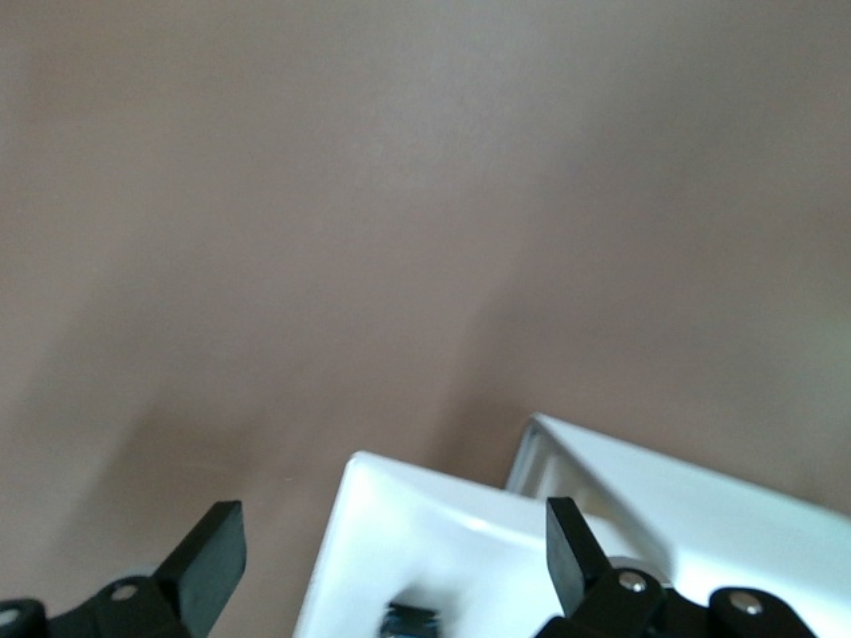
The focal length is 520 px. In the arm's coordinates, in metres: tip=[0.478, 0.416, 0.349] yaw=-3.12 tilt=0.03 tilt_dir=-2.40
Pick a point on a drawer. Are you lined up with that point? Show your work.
Drawer: at (399, 519)
Where the gripper would land: (406, 347)
Gap right in the image ≈ -0.003 m
Gap up in the image ≈ -0.069 m
Image right, in the arm's axes = (cos(yaw), sin(yaw)) = (cos(-3.12), sin(-3.12)) = (-1.000, -0.022)
Image up, in the arm's axes = (-sin(yaw), cos(yaw)) = (0.022, -1.000)
Move = gap right · image right + gap up · image up = -0.003 · (-1.000, -0.022) + (-0.069) · (0.022, -1.000) = (0.001, 0.069) m
Target = tip + move = (0.478, 0.416) + (0.001, 0.069) = (0.479, 0.485) m
Length of the move = √(0.001² + 0.069²) = 0.069 m
Lined up (within 0.02 m)? 0.069 ≥ 0.02, so no
